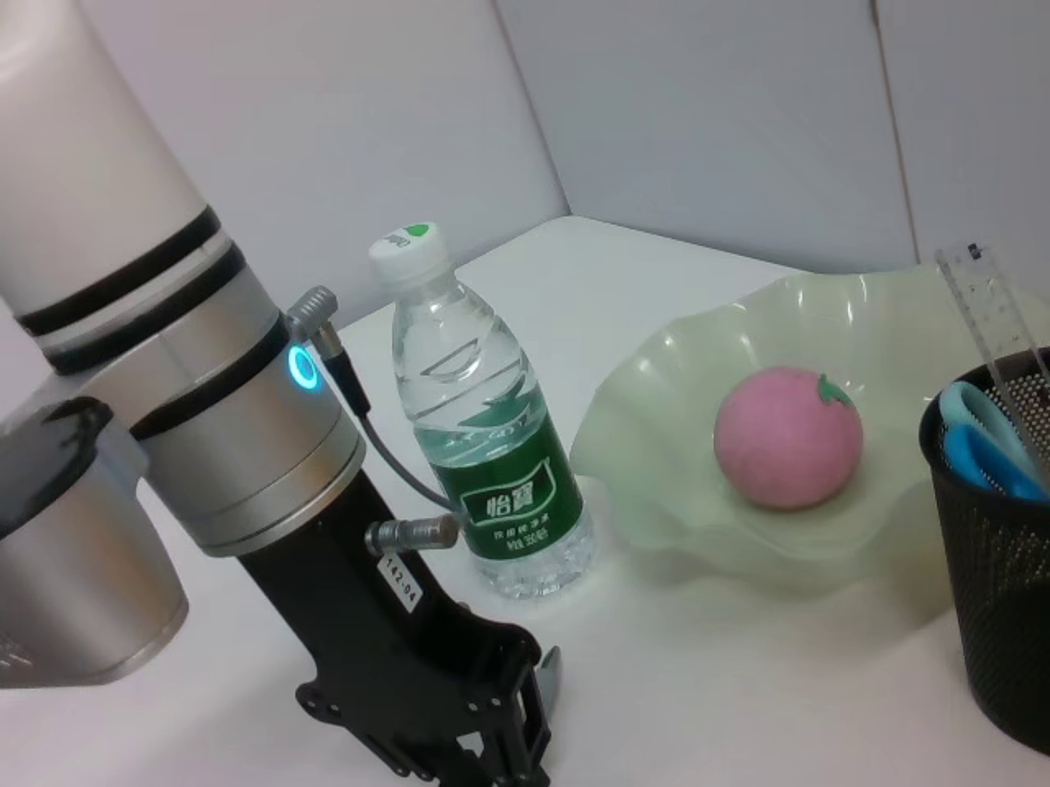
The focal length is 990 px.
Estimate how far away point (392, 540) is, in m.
0.298
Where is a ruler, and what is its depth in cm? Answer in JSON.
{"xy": [983, 302], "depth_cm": 31.0}
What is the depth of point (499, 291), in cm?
81.2
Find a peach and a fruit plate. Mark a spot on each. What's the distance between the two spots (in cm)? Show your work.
Peach: pixel (788, 436), depth ≈ 42.4 cm
Fruit plate: pixel (657, 427), depth ≈ 49.3 cm
Offset in the image plane ≈ 4.7 cm
Depth offset = 49.3 - 42.4 = 6.9 cm
Total distance = √(offset in the image plane² + depth offset²) = √(4.7² + 6.9²) = 8.3 cm
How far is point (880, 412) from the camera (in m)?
0.487
